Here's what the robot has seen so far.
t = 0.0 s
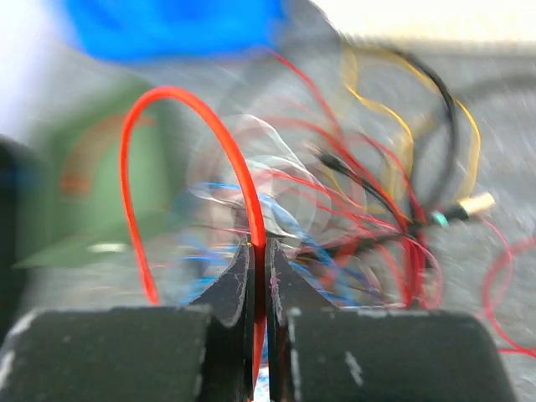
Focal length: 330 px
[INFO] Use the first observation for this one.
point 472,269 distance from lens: 0.276 m
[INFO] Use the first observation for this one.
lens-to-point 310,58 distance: 0.395 m
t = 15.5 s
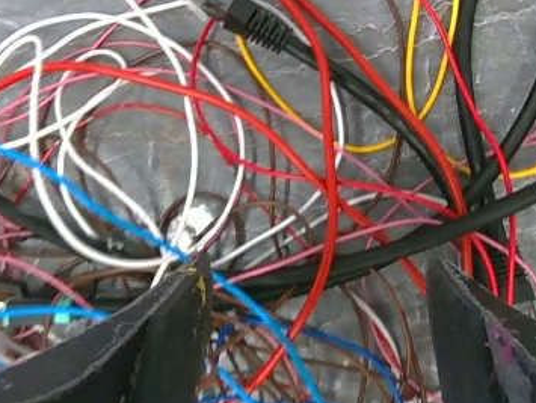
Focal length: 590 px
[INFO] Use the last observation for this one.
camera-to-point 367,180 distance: 0.206 m
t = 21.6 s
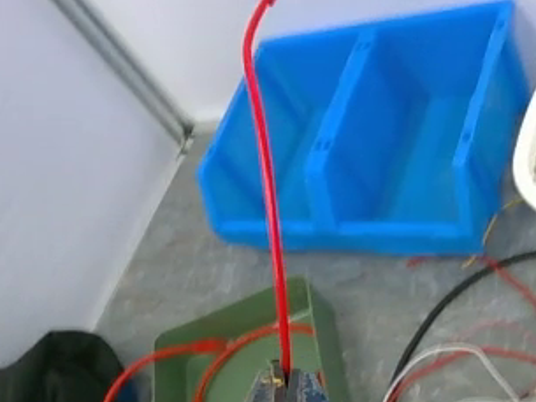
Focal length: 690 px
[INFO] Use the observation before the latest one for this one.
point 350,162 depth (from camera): 0.208 m
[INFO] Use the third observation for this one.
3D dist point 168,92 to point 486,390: 0.662 m
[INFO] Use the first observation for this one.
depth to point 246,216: 0.356 m
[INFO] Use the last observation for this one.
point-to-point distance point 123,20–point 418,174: 0.452 m
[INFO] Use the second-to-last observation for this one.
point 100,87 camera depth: 0.222 m
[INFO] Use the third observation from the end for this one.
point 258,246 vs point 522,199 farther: point 522,199
